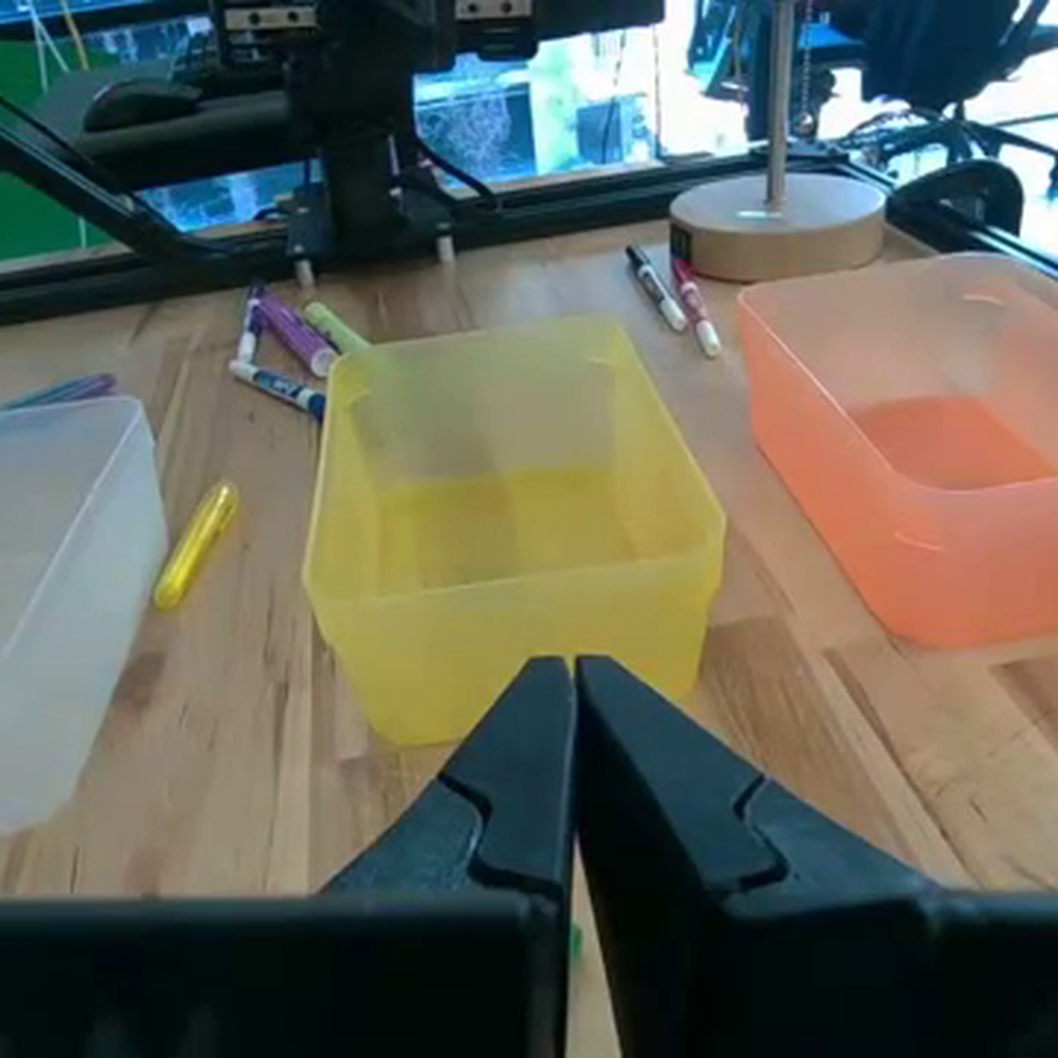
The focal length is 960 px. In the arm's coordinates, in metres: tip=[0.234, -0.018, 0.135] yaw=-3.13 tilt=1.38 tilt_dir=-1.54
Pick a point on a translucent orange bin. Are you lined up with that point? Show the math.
Translucent orange bin: at (1053, 489)
Where the gripper would land, going straight down: below the image
Gap right in the image ≈ 0.145 m
Gap up in the image ≈ 0.156 m
Image right, in the arm's axes = (cos(yaw), sin(yaw)) = (cos(-3.13), sin(-3.13)) = (-1.000, -0.012)
Image up, in the arm's axes = (-sin(yaw), cos(yaw)) = (0.012, -1.000)
Move = gap right × image right + gap up × image up = 0.145 × (-1.000, -0.012) + 0.156 × (0.012, -1.000) = (-0.143, -0.158) m
Target = tip + move = (0.234, -0.018) + (-0.143, -0.158) = (0.091, -0.176) m
Distance to move = √((-0.143)² + (-0.158)²) = 0.213 m
Lined up (within 0.02 m)? 0.213 ≥ 0.02, so no
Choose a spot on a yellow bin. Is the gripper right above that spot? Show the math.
Yellow bin: at (518, 518)
Where the gripper would land, going straight down: below the image
Gap right in the image ≈ -0.014 m
Gap up in the image ≈ 0.272 m
Image right, in the arm's axes = (cos(yaw), sin(yaw)) = (cos(-3.13), sin(-3.13)) = (-1.000, -0.012)
Image up, in the arm's axes = (-sin(yaw), cos(yaw)) = (0.012, -1.000)
Move = gap right × image right + gap up × image up = -0.014 × (-1.000, -0.012) + 0.272 × (0.012, -1.000) = (0.017, -0.272) m
Target = tip + move = (0.234, -0.018) + (0.017, -0.272) = (0.251, -0.290) m
Distance to move = √(0.017² + (-0.272)²) = 0.273 m
Lined up (within 0.02 m)? 0.273 ≥ 0.02, so no
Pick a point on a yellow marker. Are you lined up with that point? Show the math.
Yellow marker: at (218, 504)
Where the gripper would land, going straight down: below the image
Gap right in the image ≈ -0.151 m
Gap up in the image ≈ 0.298 m
Image right, in the arm's axes = (cos(yaw), sin(yaw)) = (cos(-3.13), sin(-3.13)) = (-1.000, -0.012)
Image up, in the arm's axes = (-sin(yaw), cos(yaw)) = (0.012, -1.000)
Move = gap right × image right + gap up × image up = -0.151 × (-1.000, -0.012) + 0.298 × (0.012, -1.000) = (0.155, -0.296) m
Target = tip + move = (0.234, -0.018) + (0.155, -0.296) = (0.389, -0.314) m
Distance to move = √(0.155² + (-0.296)²) = 0.334 m
Lined up (within 0.02 m)? 0.334 ≥ 0.02, so no
